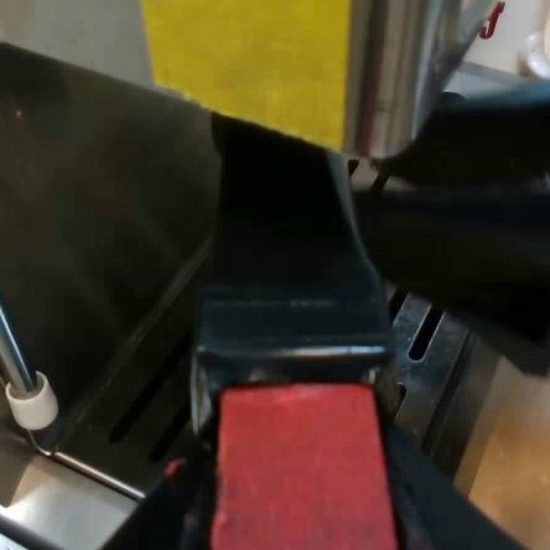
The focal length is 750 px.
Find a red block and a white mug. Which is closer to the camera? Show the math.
Red block: at (304, 517), depth ~ 8.3 cm
White mug: at (509, 43), depth ~ 46.7 cm
Depths: 8.3 < 46.7
Closer: red block
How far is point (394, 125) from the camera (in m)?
0.09
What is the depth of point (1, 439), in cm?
23.3
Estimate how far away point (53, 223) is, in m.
0.21
